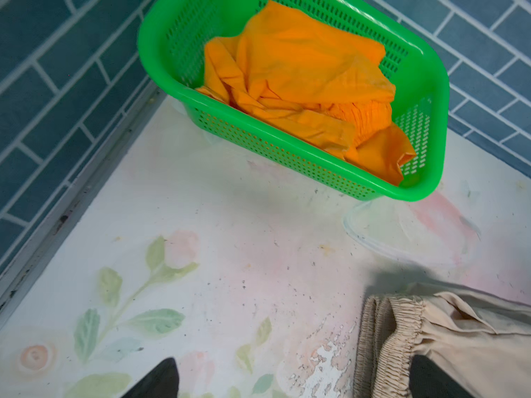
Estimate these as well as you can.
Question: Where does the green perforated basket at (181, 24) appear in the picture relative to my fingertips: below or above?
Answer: Above.

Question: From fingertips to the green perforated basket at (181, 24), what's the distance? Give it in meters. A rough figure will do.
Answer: 0.36 meters.

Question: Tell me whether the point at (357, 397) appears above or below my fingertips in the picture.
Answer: Below.

